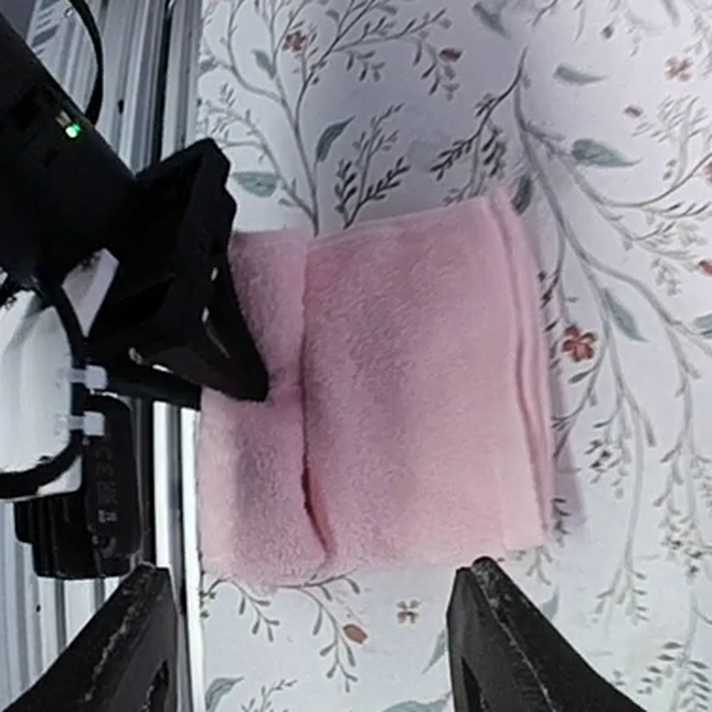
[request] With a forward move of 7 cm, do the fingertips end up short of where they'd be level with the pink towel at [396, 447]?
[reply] Yes
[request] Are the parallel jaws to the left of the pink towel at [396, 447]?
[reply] Yes
